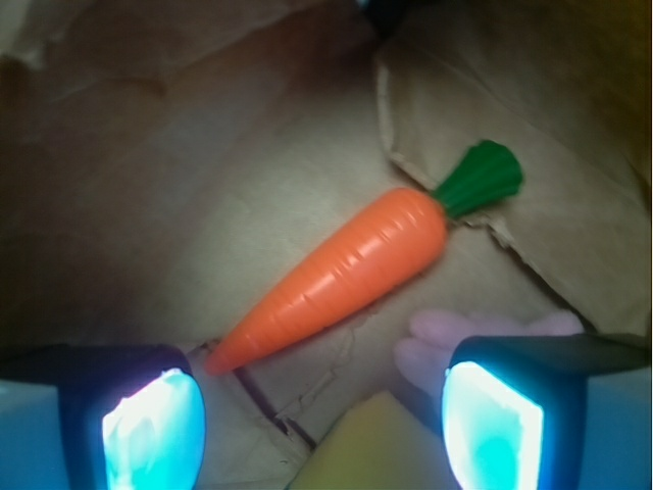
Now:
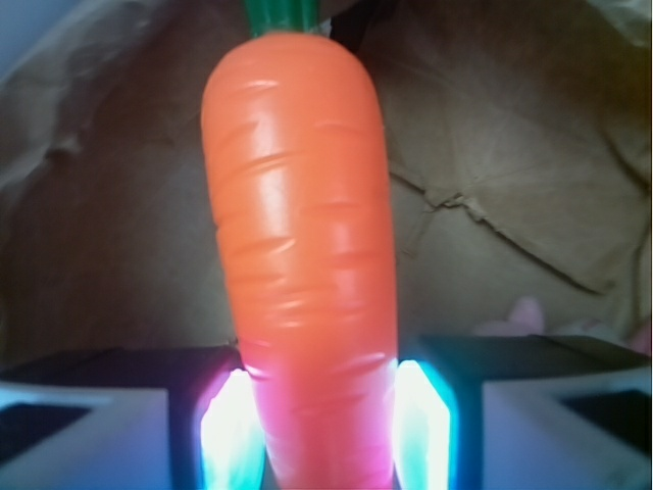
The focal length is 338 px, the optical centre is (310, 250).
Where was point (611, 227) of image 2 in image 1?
[636, 275]
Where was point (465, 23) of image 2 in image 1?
[517, 28]
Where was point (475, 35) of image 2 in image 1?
[525, 43]
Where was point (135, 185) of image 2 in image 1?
[105, 134]
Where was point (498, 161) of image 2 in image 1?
[528, 185]
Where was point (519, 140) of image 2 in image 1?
[553, 166]
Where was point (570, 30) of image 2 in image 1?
[627, 57]
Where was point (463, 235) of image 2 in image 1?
[481, 260]
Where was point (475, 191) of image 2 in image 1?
[503, 214]
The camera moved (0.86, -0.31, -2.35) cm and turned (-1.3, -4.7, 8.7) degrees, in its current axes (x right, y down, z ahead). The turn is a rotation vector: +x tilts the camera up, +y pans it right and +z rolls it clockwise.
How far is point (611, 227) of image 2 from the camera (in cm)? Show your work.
In image 1: (636, 275)
Lens distortion: too large to triangulate
Estimated depth ≈ 12.8 cm
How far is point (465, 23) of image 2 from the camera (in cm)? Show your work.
In image 1: (517, 28)
Lens distortion: too large to triangulate
Estimated depth ≈ 13.1 cm
